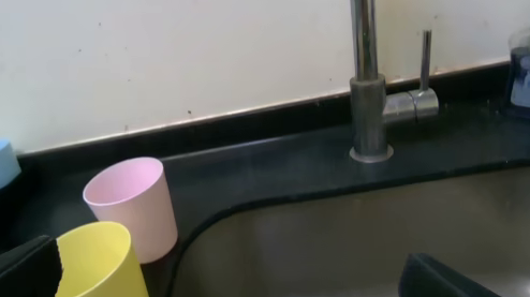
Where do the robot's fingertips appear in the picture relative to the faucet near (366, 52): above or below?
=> below
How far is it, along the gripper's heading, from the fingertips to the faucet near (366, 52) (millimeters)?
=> 288 mm
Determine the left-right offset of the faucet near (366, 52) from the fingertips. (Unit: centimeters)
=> 13.2 cm to the right
